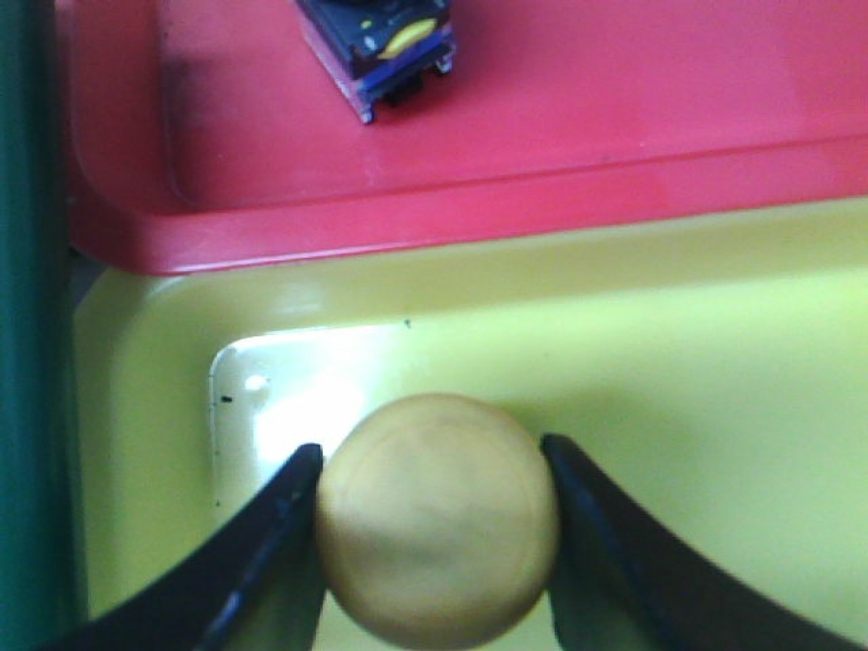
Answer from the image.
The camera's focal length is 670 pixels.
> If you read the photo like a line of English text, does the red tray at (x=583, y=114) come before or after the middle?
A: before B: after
B
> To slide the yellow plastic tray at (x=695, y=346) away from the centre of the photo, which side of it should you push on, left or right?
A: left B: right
A
